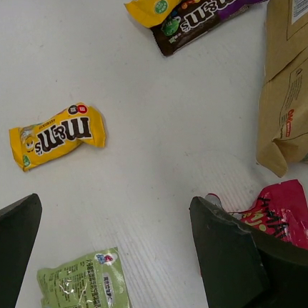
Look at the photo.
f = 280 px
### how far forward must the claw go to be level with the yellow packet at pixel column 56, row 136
15.8 cm

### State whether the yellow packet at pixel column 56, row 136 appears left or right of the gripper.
Left

